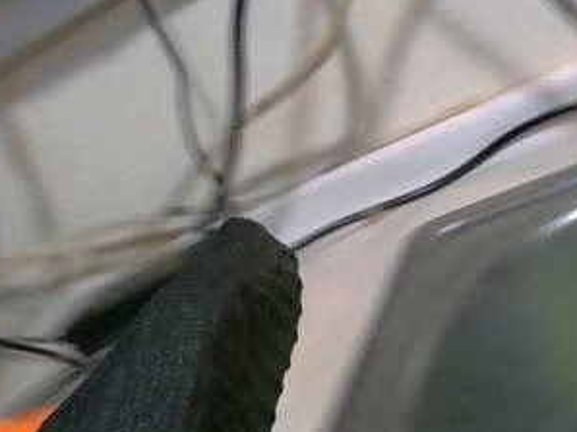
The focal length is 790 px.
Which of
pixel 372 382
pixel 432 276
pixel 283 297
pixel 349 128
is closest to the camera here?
pixel 283 297

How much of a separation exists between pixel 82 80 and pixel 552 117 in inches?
12.83

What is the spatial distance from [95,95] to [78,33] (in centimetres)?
4.4

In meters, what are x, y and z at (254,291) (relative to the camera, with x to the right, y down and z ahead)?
(-0.003, 0.008, 0.085)

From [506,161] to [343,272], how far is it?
4.76 inches

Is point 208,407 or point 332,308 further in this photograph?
point 332,308

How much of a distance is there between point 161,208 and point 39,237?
12.3 cm

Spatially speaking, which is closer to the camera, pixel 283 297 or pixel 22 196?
pixel 283 297

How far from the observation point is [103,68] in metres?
0.557

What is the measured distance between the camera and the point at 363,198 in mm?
516

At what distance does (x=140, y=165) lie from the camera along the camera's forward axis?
1.896 ft

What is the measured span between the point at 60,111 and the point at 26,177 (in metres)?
0.071

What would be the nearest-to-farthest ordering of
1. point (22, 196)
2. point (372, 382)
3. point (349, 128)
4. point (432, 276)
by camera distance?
point (372, 382), point (432, 276), point (349, 128), point (22, 196)

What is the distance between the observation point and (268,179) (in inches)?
21.97

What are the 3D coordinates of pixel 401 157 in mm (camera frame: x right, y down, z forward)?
(75, -39, 506)

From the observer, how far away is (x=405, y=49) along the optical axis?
1.582ft

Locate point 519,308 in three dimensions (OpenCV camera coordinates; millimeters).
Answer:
(111, 45, 360)

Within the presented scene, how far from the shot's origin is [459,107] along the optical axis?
1.604 feet

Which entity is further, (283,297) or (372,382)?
(372,382)

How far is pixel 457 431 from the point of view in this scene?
315 mm

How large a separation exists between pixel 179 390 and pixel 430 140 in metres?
0.445

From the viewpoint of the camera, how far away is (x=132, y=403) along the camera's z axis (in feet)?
0.222

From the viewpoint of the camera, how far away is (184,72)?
53.5cm
